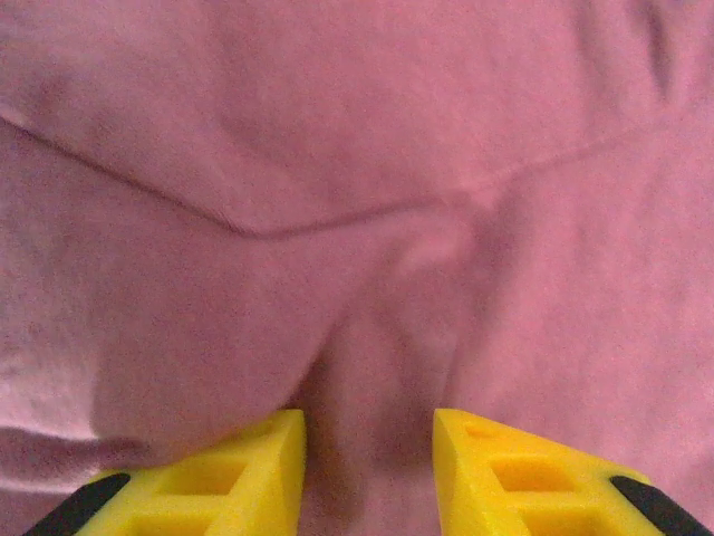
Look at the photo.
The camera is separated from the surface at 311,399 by 93 mm.
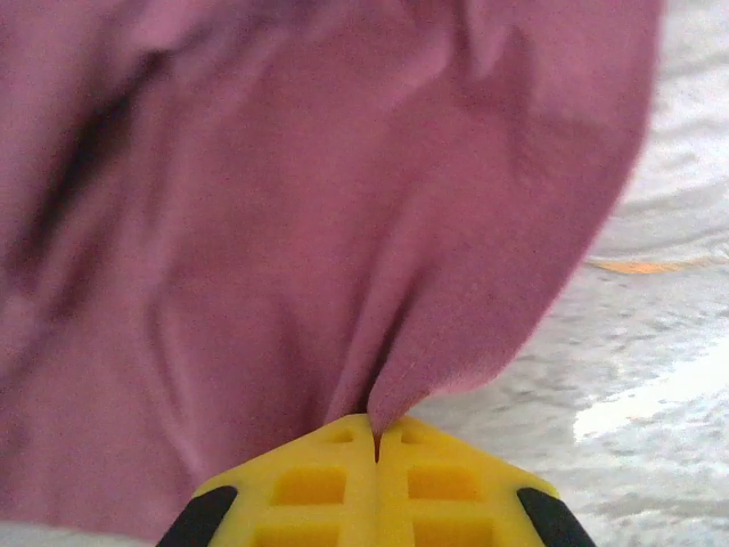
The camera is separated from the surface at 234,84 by 112 mm.
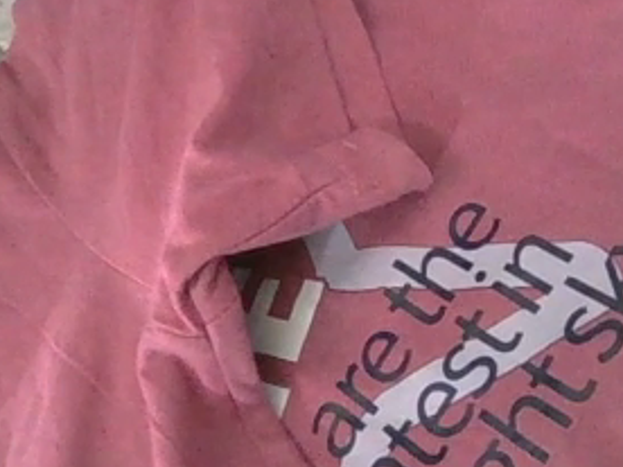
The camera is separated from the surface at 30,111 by 317 mm.
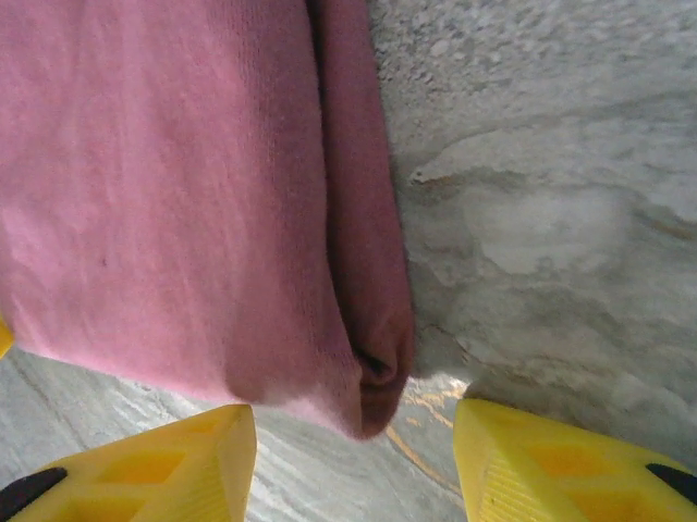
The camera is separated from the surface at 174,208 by 104 mm.
